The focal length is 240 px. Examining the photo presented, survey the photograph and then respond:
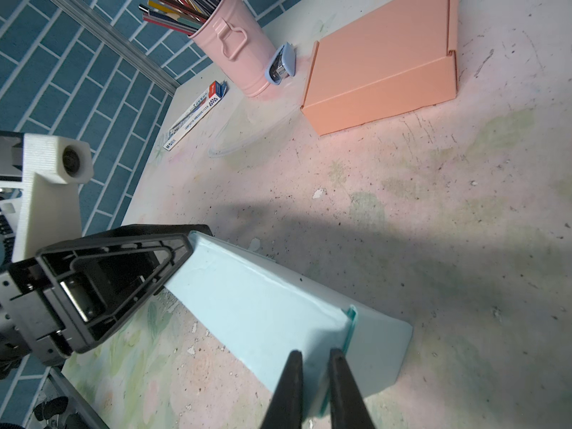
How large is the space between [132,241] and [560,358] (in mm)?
269

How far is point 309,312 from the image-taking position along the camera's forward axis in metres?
0.105

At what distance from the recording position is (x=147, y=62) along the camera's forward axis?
0.754m

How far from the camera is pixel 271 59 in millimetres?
409

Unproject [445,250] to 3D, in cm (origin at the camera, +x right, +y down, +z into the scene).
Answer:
(12.1, 2.5, 16.9)

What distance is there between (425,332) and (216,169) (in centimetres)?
38.6

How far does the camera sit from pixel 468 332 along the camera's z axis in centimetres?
14.3

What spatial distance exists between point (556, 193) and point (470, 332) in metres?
0.103

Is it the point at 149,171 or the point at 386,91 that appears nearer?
the point at 386,91

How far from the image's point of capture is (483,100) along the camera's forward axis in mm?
191

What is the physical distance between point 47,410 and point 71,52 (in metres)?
0.707

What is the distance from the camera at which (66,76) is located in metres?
0.643

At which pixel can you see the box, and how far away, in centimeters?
(261, 297), 12.5 centimeters

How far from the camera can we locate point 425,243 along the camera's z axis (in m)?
0.180

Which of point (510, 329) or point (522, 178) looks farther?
point (522, 178)

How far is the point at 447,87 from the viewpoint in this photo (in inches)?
7.87

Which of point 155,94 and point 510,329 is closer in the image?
point 510,329

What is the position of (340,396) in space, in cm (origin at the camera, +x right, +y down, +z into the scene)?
(1.6, 4.9, 6.7)
